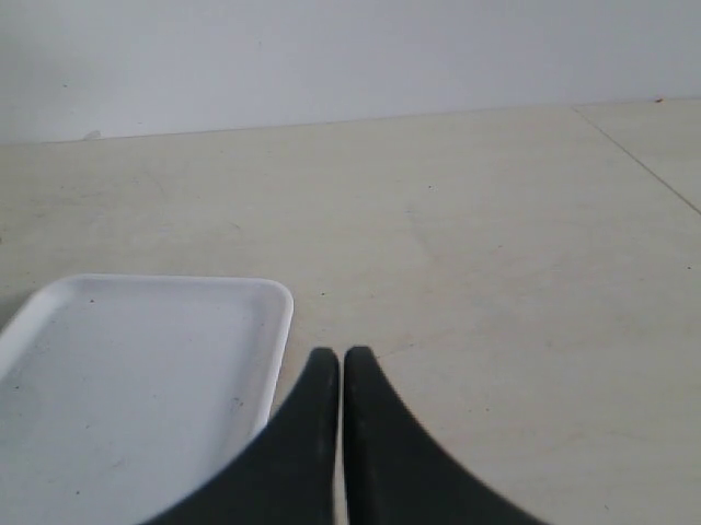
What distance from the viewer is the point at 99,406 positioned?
325mm

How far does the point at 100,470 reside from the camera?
290 millimetres

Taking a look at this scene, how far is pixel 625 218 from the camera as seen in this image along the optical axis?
469 mm

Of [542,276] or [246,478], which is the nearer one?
[246,478]

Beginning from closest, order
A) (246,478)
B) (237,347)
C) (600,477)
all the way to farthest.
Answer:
(246,478), (600,477), (237,347)

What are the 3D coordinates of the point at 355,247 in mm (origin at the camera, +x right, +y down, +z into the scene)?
(6, 7, 450)

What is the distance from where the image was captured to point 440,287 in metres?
0.40

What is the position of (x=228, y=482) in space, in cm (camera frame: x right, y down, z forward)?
(-1.5, 3.0, 6.8)

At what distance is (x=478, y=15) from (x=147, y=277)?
449 millimetres

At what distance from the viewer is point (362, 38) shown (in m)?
0.61

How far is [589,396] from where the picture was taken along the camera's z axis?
12.50 inches

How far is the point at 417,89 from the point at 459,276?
1.038 feet

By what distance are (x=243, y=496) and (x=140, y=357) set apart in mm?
321

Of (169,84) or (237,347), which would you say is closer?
(237,347)

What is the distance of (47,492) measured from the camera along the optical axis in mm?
281

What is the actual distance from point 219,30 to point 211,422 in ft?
1.43

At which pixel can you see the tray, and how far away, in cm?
[282, 317], 37.9 cm

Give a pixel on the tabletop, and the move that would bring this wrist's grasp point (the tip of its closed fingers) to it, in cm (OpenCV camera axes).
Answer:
(641, 164), offset (29.6, -10.7, 42.9)

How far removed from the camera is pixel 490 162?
0.56 meters
